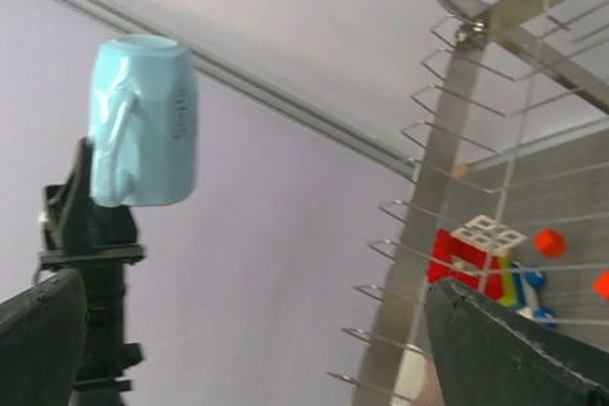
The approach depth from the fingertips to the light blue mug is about 0.24 meters.
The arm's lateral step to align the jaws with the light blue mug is 0.08 meters to the left.
